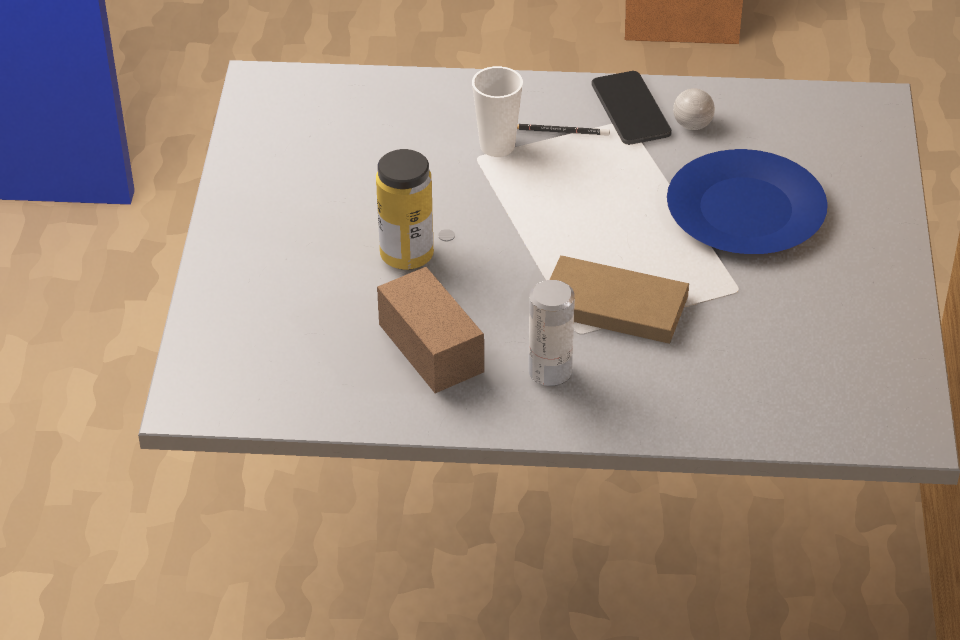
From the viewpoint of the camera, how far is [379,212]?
105.91 inches

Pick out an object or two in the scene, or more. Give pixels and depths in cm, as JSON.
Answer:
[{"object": "phone", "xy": [631, 107], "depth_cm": 295.7}, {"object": "pencil", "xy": [563, 129], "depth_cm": 292.6}]

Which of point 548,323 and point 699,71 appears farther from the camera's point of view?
point 699,71

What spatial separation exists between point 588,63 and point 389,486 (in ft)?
3.895

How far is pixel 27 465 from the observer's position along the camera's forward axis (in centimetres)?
353.4

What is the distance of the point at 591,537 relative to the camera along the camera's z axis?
3.415m

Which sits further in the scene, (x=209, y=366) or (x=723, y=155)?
(x=723, y=155)

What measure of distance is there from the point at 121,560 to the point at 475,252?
96.3 cm

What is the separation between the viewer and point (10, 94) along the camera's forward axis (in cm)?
383.2

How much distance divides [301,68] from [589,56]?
4.511ft

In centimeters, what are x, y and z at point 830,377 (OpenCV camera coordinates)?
(42.5, 7.0, 259.6)

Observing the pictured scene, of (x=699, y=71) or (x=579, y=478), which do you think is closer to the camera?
(x=579, y=478)

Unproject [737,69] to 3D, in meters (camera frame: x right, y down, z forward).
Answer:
(0.516, -0.502, 4.287)

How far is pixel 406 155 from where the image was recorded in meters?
2.666

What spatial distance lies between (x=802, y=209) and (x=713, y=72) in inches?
59.90

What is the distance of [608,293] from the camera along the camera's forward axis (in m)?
2.667

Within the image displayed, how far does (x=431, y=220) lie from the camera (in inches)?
106.53

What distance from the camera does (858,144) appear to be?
9.557 feet
